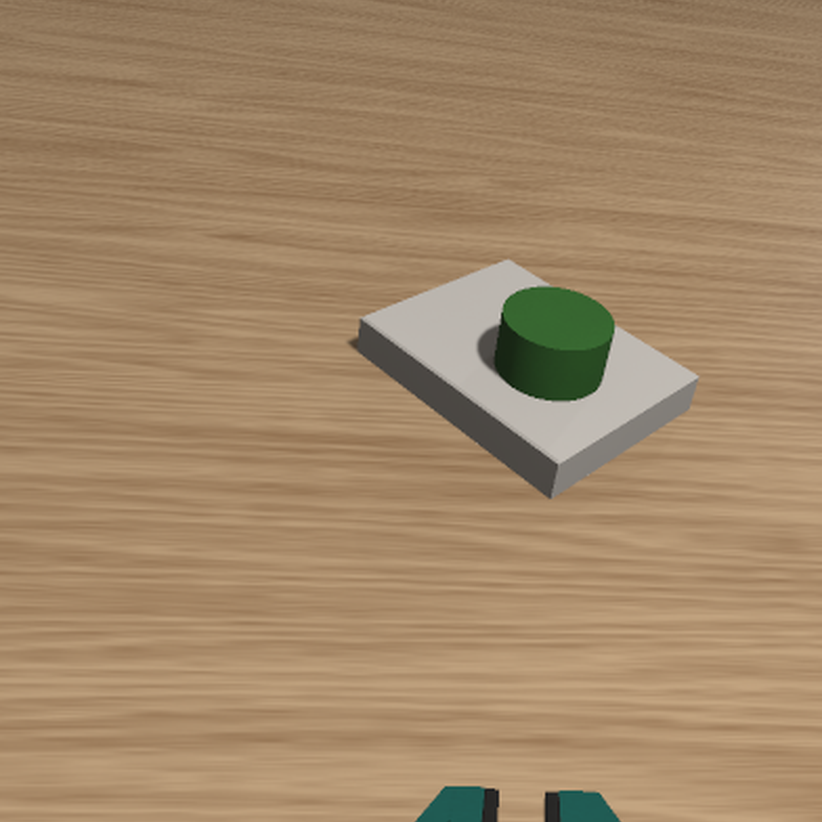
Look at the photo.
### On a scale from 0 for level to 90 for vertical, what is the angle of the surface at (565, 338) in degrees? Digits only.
1

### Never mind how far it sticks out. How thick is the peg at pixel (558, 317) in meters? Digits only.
0.025

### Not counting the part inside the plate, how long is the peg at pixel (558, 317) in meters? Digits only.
0.013

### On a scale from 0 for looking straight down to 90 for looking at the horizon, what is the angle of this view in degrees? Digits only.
51

